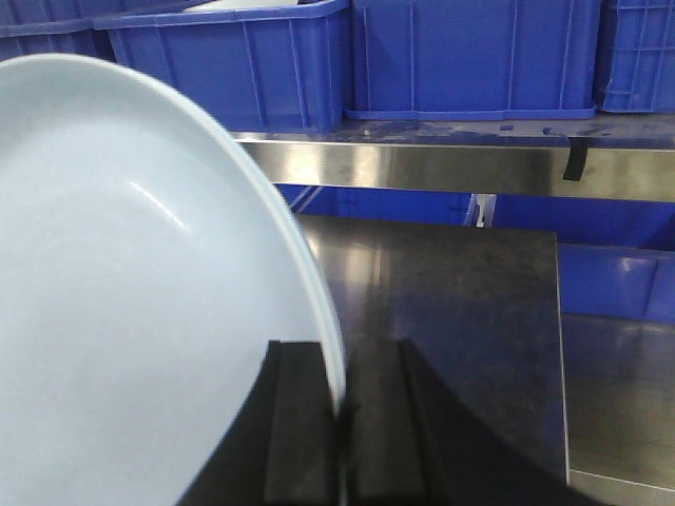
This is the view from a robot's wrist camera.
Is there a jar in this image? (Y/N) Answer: N.
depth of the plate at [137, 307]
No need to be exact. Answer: 164 mm.
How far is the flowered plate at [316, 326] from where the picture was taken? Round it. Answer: I can't spot any flowered plate.
